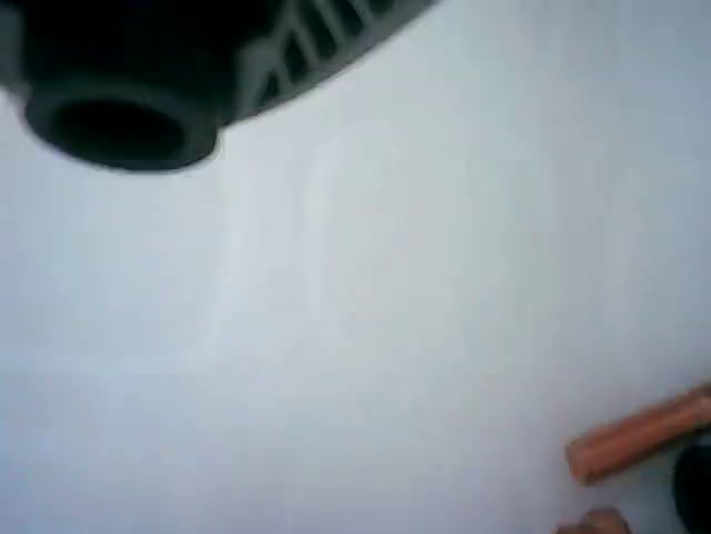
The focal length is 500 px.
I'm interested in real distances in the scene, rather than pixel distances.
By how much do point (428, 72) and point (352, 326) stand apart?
12.1 cm

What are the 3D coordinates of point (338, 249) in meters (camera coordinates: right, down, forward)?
(-0.014, -0.008, 0.236)

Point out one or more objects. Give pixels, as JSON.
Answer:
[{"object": "bolt", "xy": [644, 437]}, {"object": "black sleeve", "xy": [123, 111]}]

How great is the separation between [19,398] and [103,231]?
0.094m

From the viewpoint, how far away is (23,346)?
241mm

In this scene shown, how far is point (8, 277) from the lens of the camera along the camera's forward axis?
23.6cm

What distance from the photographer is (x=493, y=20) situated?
0.221 metres

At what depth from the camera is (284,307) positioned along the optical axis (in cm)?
24.0

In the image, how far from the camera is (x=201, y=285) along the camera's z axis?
9.36 inches

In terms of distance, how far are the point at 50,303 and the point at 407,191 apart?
6.95 inches

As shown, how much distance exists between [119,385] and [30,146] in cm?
11.7

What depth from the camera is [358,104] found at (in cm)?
22.5

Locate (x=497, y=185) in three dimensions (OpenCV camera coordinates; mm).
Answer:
(60, -38, 233)

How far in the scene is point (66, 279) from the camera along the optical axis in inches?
9.32

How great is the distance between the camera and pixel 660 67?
8.87 inches
